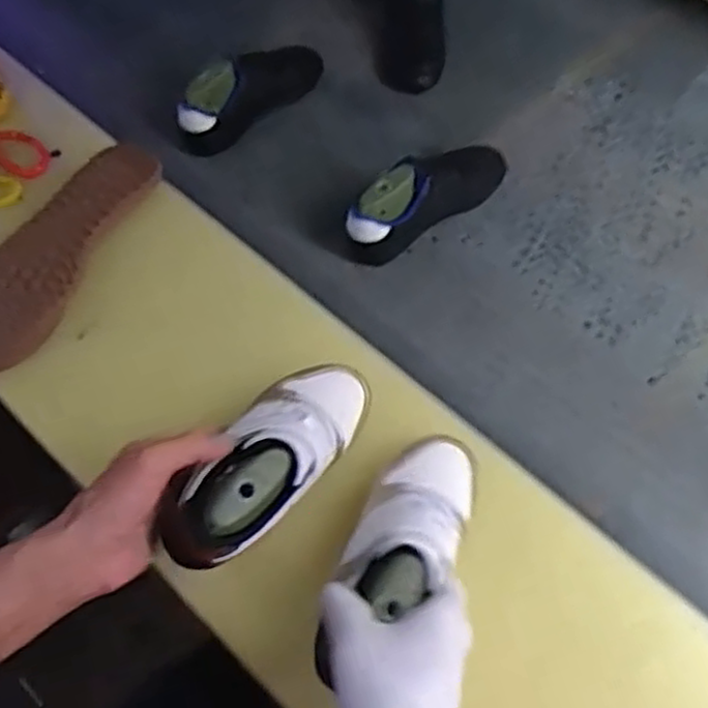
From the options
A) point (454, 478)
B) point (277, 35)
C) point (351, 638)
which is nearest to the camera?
point (351, 638)

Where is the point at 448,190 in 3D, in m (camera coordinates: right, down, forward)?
(0.108, -0.183, 0.862)

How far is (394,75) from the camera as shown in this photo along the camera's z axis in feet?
3.360

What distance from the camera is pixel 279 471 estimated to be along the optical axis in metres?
0.534

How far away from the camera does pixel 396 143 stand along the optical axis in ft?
3.086

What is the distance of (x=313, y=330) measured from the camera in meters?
0.719

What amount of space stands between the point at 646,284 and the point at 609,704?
0.458 meters

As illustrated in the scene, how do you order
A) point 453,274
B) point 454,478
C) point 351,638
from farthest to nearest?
point 453,274
point 454,478
point 351,638

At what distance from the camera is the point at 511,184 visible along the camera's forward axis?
35.81 inches

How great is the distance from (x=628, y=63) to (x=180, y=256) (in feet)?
2.174

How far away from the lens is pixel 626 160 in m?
0.921

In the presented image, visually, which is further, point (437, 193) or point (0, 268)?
point (437, 193)

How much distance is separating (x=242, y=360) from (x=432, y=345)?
0.655 feet

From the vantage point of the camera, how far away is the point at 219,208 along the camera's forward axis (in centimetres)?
88.5

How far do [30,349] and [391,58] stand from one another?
59.7 cm

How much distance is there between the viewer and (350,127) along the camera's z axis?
3.143 feet

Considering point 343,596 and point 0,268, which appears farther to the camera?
point 0,268

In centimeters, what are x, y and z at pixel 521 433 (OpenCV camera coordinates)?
(16.6, 7.8, 74.3)

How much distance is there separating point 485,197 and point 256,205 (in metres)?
0.264

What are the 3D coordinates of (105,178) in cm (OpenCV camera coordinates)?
(-25.1, -17.8, 80.7)

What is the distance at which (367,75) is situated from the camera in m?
1.028

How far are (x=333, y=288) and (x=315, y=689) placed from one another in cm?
42.8

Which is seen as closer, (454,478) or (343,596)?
(343,596)
